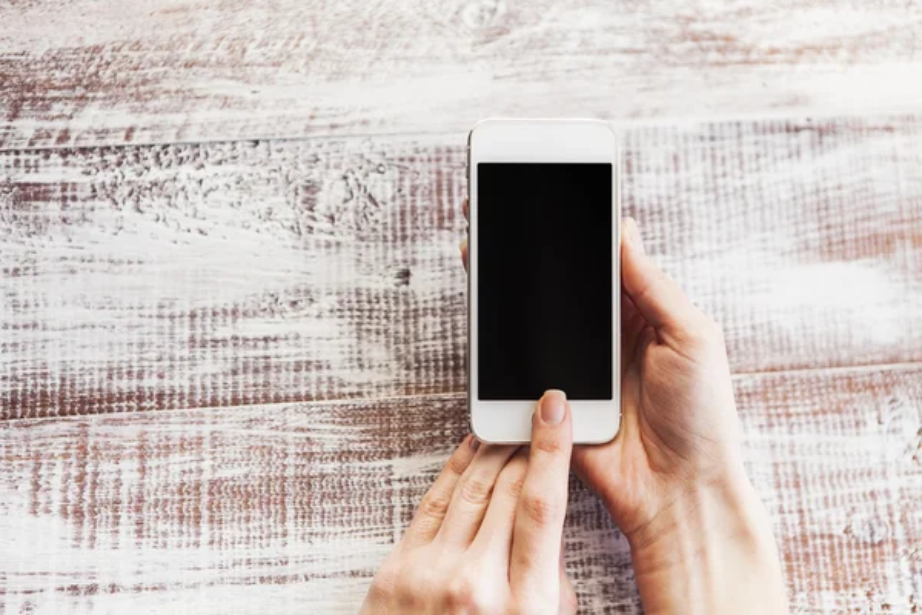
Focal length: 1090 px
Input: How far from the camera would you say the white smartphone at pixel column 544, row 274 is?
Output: I'd say 16.6 in.
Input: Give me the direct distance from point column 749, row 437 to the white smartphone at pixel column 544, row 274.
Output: It comes to 4.5 in.
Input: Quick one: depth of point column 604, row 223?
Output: I'd say 16.6 in.
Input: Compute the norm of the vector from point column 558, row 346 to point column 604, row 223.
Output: Best guess: 2.0 in.
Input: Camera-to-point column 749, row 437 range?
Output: 17.9 in, roughly.
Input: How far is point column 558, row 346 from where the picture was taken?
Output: It's 16.7 in away.
